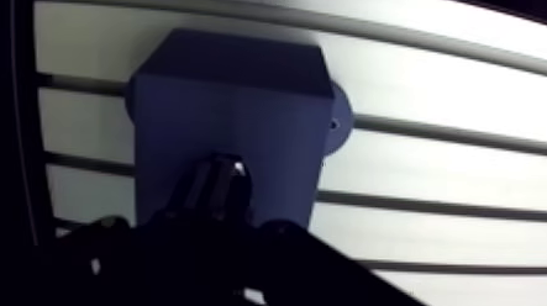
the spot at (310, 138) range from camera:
17.9 centimetres
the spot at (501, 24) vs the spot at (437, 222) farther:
The spot at (437, 222)
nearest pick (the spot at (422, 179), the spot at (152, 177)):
The spot at (152, 177)
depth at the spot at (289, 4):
22.3 centimetres
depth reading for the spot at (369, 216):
28.2 centimetres
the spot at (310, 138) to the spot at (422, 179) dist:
11.8 centimetres
